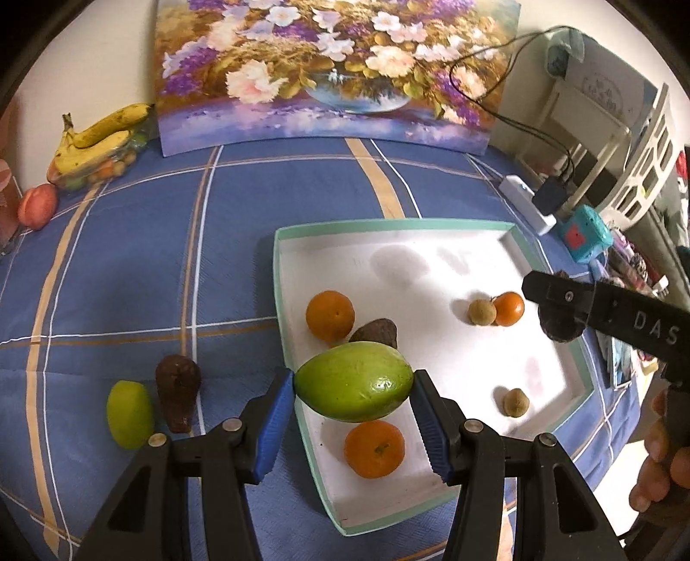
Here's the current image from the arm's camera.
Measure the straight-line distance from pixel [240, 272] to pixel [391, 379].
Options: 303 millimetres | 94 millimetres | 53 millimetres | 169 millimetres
169 millimetres
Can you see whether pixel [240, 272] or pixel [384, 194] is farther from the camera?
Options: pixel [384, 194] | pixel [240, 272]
pixel [384, 194]
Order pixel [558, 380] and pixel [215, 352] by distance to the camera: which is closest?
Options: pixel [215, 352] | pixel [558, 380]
pixel [215, 352]
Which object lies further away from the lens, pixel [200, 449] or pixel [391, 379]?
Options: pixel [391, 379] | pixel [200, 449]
pixel [391, 379]
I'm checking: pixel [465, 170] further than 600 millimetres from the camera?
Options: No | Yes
No
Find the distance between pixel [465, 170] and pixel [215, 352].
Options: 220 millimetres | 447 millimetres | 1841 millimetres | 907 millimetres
447 millimetres
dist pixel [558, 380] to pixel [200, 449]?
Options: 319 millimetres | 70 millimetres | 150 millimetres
319 millimetres
